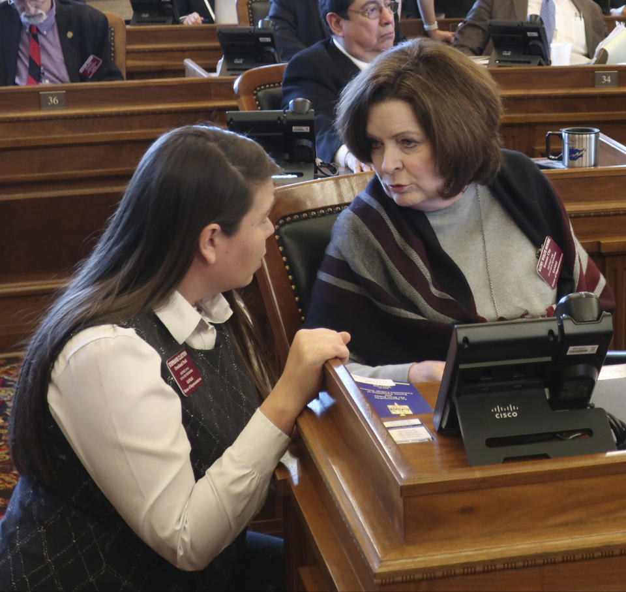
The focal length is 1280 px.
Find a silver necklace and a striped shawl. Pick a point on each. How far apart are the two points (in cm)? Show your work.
Silver necklace: pixel (485, 252), depth ~ 213.0 cm
Striped shawl: pixel (421, 275), depth ~ 206.0 cm
Gap in the image plane ~ 11.9 cm
Depth gap = 213.0 - 206.0 = 7.0 cm
Distance = sqrt(gap in the image plane**2 + depth gap**2) = sqrt(11.9**2 + 7.0**2) = 13.8 cm
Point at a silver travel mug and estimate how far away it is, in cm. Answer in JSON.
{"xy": [576, 146], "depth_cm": 265.1}
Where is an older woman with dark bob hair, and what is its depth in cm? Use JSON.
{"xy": [438, 217], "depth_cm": 214.9}
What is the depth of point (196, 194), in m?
1.762
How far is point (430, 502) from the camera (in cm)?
142.8
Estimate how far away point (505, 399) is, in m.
1.540
